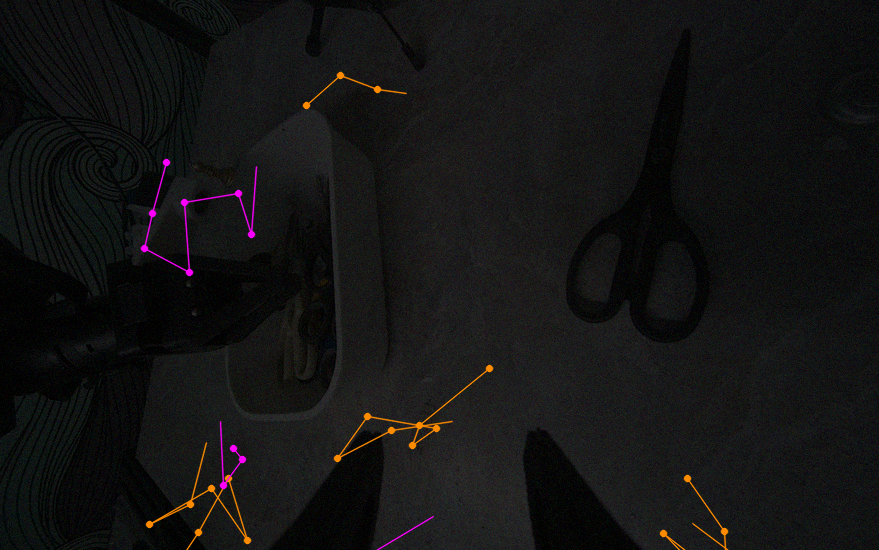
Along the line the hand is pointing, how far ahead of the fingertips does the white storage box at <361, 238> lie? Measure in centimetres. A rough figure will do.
18
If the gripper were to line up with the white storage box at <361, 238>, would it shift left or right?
left
